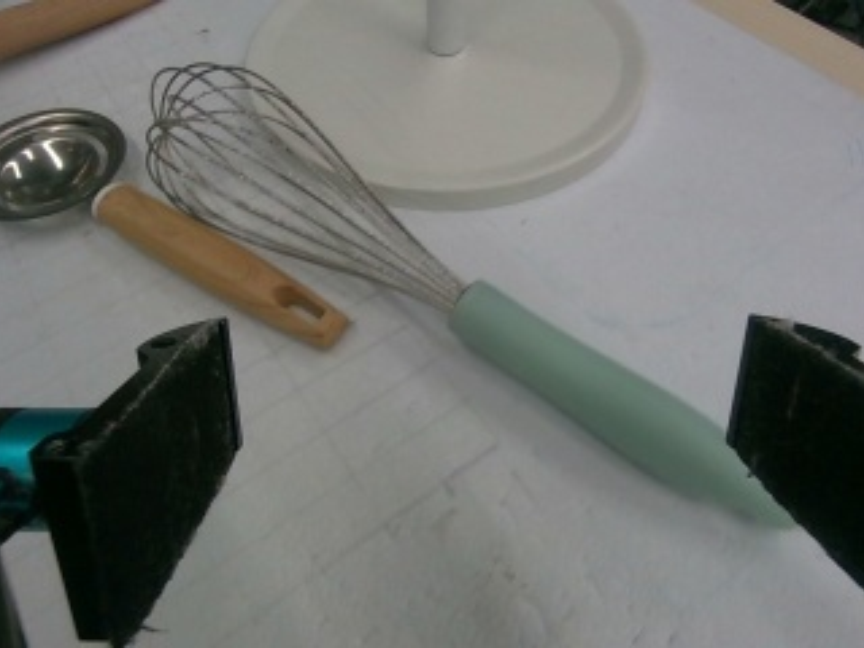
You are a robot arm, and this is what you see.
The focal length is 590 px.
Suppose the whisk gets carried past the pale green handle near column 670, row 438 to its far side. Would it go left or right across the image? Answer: right
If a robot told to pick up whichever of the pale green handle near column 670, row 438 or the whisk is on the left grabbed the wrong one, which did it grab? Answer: the pale green handle
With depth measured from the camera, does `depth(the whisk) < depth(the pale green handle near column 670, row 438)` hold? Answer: no
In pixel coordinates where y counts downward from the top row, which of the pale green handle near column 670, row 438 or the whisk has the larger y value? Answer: the pale green handle
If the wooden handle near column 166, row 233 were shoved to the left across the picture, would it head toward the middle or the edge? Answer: the edge
